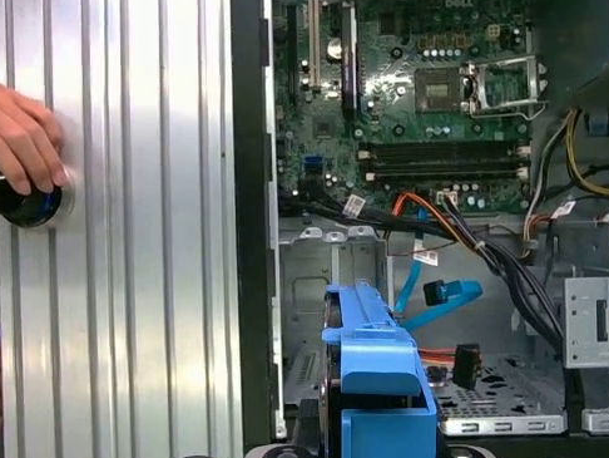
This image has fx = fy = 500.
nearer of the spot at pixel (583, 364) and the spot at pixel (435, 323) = the spot at pixel (583, 364)
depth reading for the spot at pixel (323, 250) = 492 millimeters
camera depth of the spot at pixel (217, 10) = 508 millimeters
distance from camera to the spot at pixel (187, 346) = 511 millimeters
